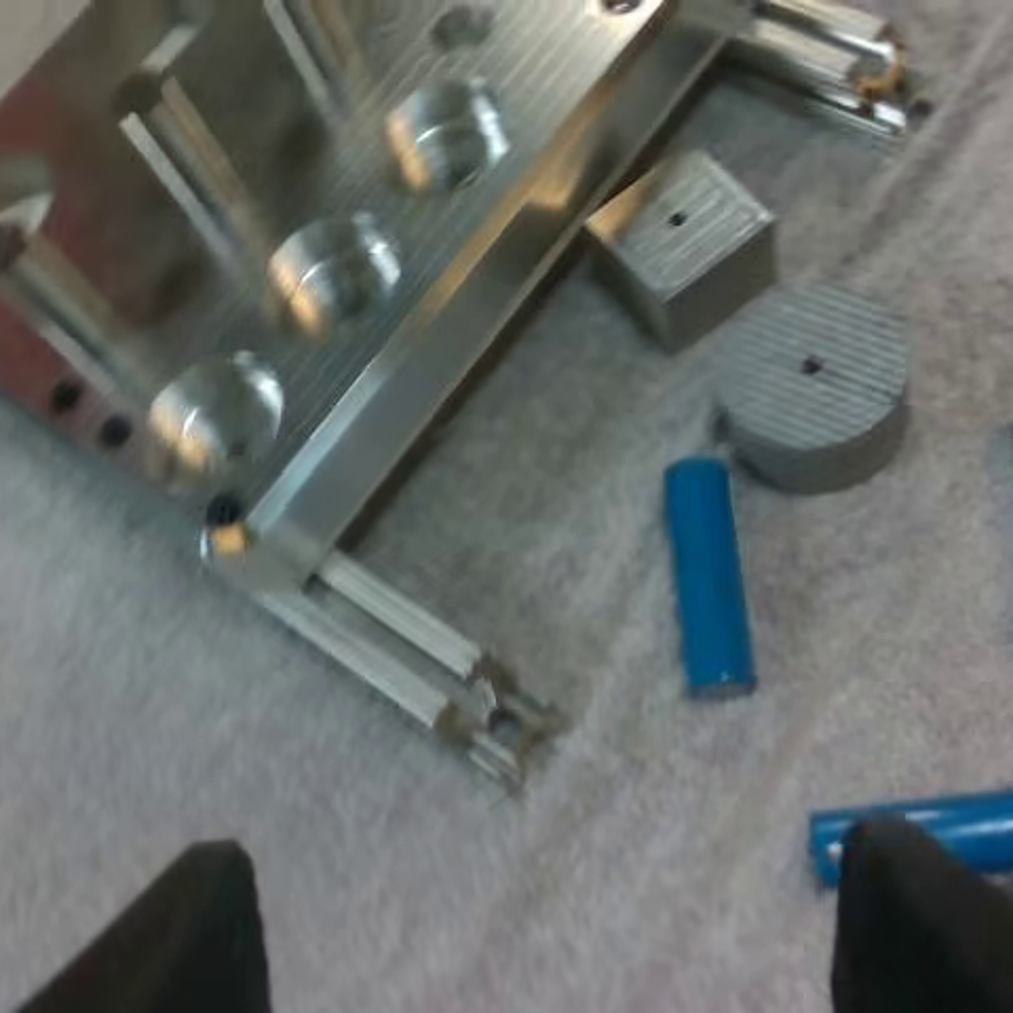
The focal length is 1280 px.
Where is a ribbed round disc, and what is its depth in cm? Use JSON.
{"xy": [815, 359], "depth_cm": 34.2}
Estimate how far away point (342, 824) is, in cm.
35.6
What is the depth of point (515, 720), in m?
0.34
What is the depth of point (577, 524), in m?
0.37
